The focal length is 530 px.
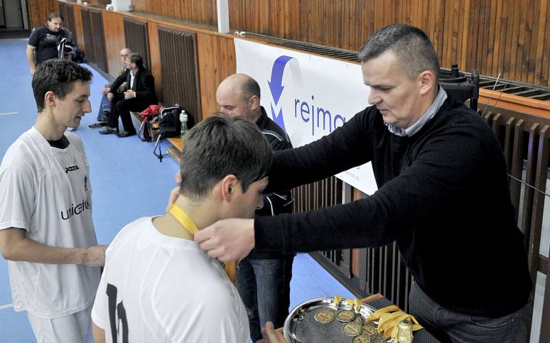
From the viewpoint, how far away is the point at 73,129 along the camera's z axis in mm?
9984

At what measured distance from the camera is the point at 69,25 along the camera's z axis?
20594 mm

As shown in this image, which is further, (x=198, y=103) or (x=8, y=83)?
(x=8, y=83)

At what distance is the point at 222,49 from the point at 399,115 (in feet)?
17.0

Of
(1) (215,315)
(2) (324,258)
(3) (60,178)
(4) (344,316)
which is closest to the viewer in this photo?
(1) (215,315)

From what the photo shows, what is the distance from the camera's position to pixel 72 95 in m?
2.83

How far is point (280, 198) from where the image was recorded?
3254 millimetres

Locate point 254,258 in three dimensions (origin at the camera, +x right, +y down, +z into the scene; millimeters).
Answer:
(-124, 530, 3273)

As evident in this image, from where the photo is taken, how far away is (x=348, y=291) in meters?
4.67

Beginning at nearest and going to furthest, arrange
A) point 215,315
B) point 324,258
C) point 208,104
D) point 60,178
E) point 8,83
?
point 215,315, point 60,178, point 324,258, point 208,104, point 8,83

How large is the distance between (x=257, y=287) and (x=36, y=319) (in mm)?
1290

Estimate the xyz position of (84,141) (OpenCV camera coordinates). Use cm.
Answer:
(-336, -53, 944)

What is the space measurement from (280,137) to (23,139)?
143 cm

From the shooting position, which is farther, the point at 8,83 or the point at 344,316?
the point at 8,83

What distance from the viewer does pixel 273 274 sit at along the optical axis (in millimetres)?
3307

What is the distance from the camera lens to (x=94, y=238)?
3.04 metres

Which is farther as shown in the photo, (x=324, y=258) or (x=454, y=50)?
(x=324, y=258)

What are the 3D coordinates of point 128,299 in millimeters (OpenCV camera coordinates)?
(-418, 364, 1521)

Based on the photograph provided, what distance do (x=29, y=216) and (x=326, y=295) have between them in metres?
2.68

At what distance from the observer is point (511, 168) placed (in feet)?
9.68

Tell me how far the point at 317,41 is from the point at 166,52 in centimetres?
443

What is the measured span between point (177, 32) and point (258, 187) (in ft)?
23.7

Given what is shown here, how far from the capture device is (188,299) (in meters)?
1.39
